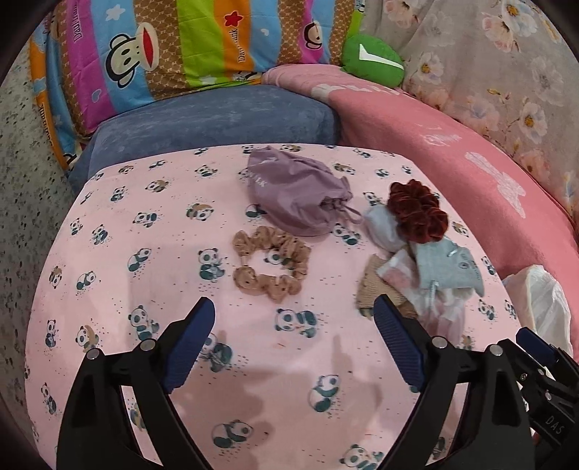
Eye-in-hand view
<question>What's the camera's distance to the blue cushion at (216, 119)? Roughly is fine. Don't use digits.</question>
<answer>forty-five centimetres</answer>
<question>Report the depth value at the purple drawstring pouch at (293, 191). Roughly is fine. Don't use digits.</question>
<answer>twenty-one centimetres</answer>
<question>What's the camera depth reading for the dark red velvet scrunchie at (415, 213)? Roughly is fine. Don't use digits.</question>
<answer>nineteen centimetres</answer>
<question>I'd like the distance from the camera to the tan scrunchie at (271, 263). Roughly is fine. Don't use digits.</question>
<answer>twenty-one centimetres</answer>
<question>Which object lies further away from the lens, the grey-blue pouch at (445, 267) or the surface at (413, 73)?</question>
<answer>the surface at (413, 73)</answer>
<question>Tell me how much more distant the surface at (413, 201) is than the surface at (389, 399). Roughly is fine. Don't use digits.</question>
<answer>seven centimetres</answer>
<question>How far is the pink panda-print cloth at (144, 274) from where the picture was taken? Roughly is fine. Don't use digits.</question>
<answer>eighteen centimetres</answer>
